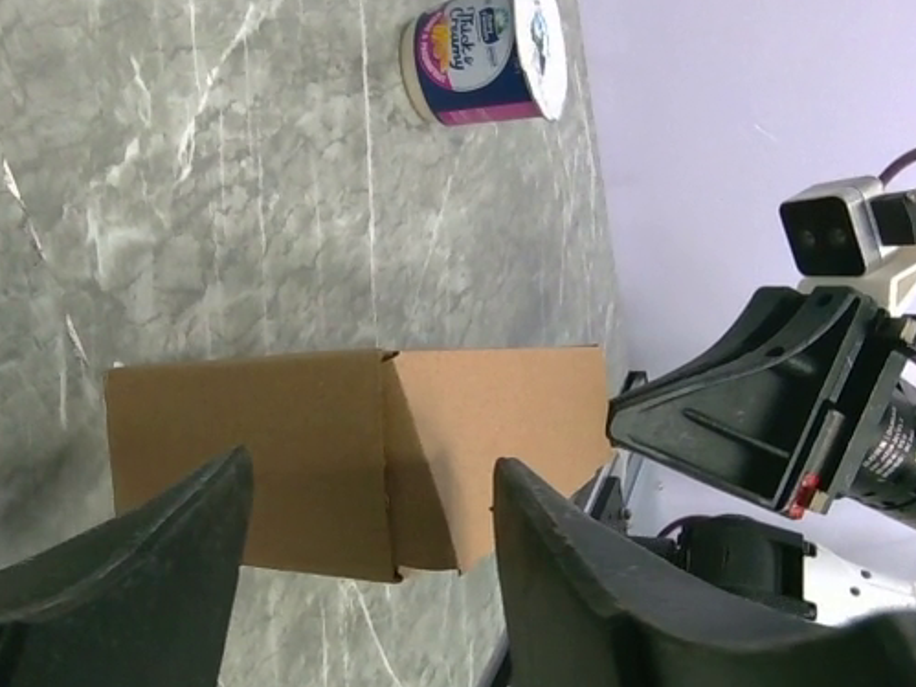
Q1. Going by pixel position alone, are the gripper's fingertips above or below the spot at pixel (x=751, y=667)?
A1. above

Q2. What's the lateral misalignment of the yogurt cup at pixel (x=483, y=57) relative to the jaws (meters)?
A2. 0.042 right

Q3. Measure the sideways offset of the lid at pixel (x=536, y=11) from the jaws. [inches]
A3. 2.7 right

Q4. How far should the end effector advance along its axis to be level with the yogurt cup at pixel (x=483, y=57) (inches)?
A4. 9.4

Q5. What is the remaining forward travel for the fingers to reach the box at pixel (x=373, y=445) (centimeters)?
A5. 0.9

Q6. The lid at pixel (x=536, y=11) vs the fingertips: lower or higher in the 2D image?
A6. higher

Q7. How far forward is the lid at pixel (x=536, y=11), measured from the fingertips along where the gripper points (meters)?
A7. 0.267

